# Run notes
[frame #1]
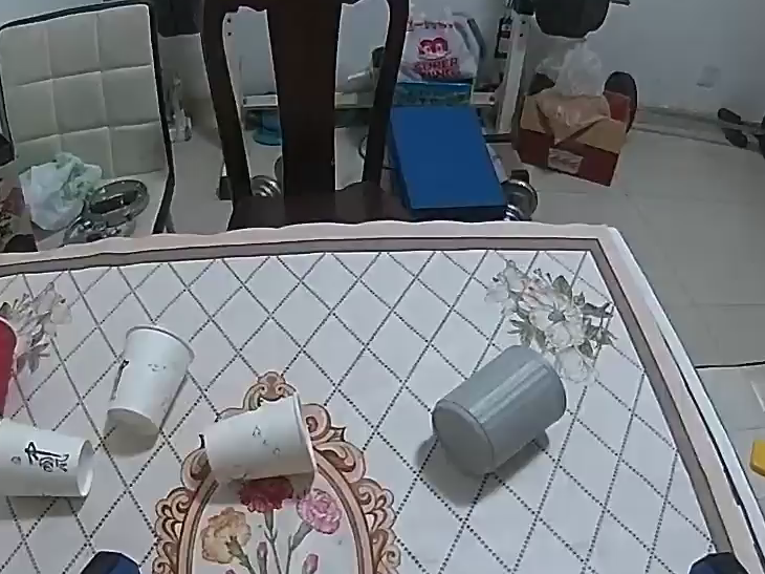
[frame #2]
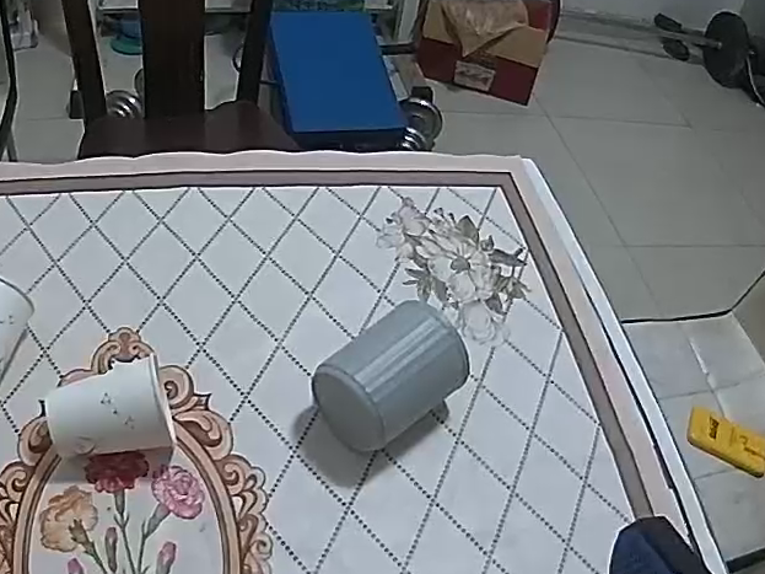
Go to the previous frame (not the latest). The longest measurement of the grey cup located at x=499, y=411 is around 12.3 centimeters.
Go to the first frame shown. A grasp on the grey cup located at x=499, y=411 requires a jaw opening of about 7.9 centimeters.
